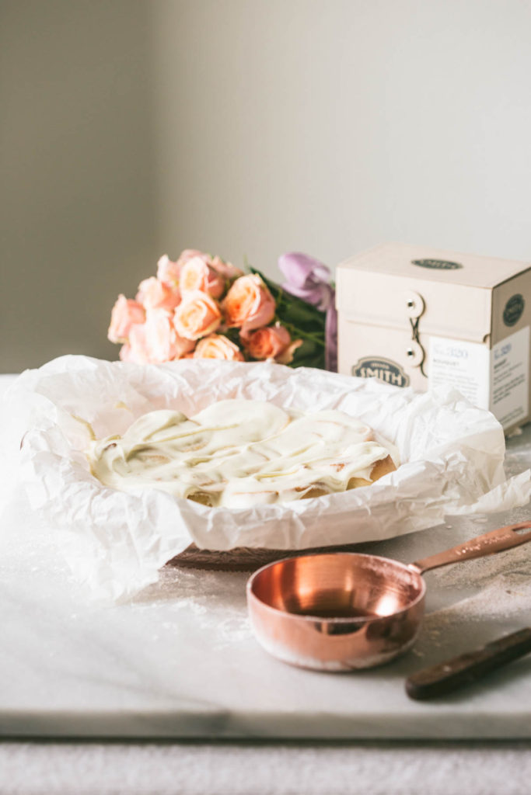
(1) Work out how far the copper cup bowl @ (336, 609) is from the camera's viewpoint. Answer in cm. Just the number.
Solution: 71.8
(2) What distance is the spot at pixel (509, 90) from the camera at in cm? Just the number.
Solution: 132.4
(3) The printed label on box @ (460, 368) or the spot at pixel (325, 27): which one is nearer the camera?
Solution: printed label on box @ (460, 368)
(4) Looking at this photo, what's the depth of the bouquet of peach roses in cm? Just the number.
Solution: 107.2
